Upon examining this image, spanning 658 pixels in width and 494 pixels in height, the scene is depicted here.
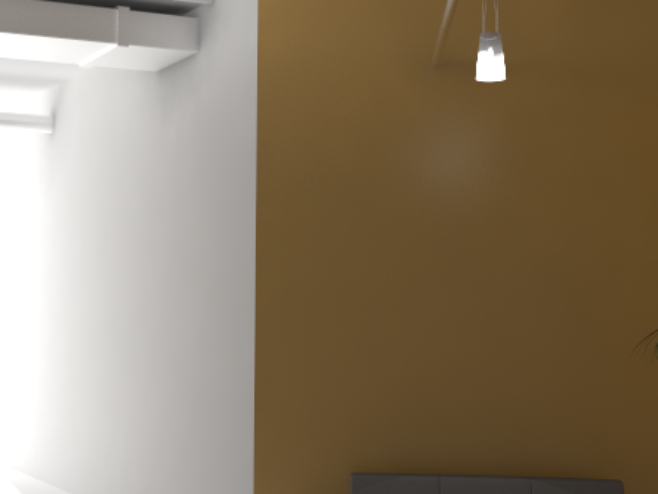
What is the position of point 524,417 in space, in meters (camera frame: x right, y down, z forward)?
(1.41, 1.24, 9.83)

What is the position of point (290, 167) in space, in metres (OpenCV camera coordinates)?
(-0.30, -0.60, 9.98)

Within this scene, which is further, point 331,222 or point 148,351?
point 148,351

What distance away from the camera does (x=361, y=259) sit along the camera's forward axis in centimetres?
992

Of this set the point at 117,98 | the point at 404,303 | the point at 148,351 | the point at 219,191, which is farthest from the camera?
the point at 117,98

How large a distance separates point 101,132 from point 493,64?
6387 millimetres

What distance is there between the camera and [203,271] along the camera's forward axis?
35.5ft

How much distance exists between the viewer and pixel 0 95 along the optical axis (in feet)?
50.6

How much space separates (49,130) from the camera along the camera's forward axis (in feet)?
48.5

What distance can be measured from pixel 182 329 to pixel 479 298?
8.86 ft

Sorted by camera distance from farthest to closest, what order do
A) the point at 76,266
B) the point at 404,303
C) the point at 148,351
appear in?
1. the point at 76,266
2. the point at 148,351
3. the point at 404,303

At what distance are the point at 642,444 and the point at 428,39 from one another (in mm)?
3352

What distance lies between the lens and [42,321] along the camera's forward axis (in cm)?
1491

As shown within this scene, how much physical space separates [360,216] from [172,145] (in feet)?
7.74

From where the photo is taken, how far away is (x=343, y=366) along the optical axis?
988cm

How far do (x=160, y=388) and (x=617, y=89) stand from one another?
183 inches

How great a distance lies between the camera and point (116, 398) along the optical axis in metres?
12.6

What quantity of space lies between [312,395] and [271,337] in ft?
1.73

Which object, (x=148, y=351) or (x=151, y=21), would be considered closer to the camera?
(x=151, y=21)

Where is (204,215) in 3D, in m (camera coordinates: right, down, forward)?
(-1.03, -0.26, 10.82)

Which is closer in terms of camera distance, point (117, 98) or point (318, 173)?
point (318, 173)

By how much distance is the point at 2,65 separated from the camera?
1360 centimetres

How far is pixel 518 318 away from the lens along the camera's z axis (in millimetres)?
9867
